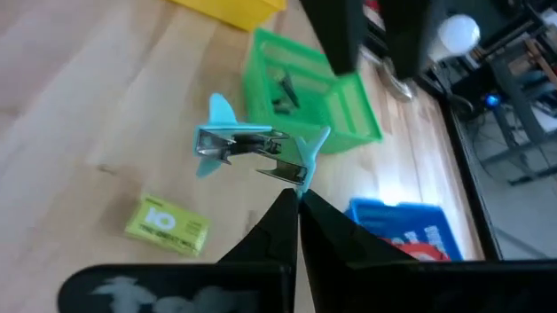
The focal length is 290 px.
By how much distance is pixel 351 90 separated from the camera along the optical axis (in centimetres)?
36.7

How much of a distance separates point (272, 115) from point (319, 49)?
0.256m

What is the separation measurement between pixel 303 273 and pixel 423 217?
0.164 m

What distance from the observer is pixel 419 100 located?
0.592 m

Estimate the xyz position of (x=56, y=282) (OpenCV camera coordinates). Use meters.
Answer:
(-0.130, 0.073, 0.166)

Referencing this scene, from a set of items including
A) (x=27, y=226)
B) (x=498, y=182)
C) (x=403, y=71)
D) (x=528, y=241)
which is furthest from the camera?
(x=498, y=182)

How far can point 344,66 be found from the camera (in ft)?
0.362

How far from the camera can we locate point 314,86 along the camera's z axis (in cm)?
38.0

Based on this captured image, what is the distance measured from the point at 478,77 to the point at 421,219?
364.7 centimetres

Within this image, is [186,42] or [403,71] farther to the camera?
[186,42]

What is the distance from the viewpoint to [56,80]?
0.216m

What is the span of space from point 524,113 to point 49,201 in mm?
3760

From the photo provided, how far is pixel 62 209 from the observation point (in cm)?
18.3

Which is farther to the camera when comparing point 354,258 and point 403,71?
point 403,71

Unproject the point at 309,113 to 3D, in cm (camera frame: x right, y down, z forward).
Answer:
(4.0, -5.5, 36.7)

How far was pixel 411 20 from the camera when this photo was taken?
12.3cm

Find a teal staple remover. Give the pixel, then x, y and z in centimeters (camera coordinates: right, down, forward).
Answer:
[252, 147], at (-1.1, -0.4, 11.8)

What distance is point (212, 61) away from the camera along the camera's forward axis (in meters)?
0.316
